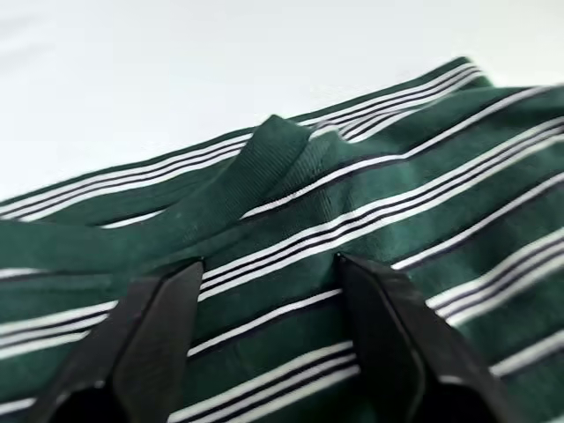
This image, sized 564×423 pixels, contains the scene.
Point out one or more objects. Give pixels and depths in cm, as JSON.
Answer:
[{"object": "striped cloth", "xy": [370, 193], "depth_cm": 10.4}]

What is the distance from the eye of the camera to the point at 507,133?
4.15 inches

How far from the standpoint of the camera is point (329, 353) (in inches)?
3.48

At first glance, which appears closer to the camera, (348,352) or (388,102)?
(348,352)

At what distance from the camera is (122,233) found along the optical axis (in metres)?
0.10

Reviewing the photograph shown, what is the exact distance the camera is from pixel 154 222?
0.346 feet

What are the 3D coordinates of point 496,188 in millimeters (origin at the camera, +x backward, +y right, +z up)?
(-96, 78, 15)

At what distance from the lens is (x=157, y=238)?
104 millimetres

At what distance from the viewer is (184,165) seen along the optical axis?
0.12 metres

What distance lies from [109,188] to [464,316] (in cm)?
14.9

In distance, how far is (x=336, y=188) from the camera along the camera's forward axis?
10.3 centimetres

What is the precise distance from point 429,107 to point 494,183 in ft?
0.15

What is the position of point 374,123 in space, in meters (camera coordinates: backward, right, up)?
(-0.123, 0.043, 0.048)

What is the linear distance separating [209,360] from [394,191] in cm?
9.1

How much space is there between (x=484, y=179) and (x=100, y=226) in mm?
151

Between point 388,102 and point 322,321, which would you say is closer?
point 322,321

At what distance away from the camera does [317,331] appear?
8.7 cm
